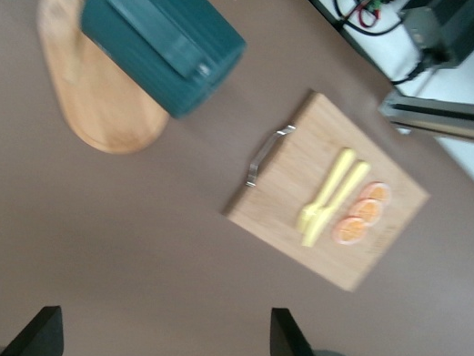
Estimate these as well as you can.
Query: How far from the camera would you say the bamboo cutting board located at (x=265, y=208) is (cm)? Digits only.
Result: 57.8
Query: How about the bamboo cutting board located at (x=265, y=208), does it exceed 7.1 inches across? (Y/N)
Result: Y
